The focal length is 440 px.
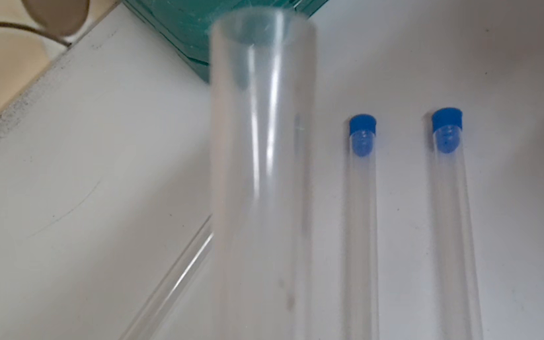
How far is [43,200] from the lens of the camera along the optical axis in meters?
0.33

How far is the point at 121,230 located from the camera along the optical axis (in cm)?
29.7

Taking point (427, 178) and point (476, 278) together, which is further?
point (427, 178)

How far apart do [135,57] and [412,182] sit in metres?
0.25

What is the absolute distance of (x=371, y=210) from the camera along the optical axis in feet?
0.84

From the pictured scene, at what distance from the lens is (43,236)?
0.31 m

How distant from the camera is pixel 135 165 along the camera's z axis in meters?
0.33

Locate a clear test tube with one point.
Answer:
[262,270]

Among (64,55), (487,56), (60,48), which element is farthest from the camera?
(60,48)

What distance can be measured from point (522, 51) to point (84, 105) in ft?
1.04

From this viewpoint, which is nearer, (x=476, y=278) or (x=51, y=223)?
(x=476, y=278)

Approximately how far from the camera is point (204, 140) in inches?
12.53

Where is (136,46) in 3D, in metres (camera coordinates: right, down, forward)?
(-0.115, -0.093, 0.394)

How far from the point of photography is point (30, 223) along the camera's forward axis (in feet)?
1.06

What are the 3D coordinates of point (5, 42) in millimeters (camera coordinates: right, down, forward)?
(-240, -103, 417)

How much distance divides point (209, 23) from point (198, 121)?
0.208 ft

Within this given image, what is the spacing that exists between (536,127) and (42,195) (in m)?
0.33

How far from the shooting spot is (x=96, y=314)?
268 millimetres
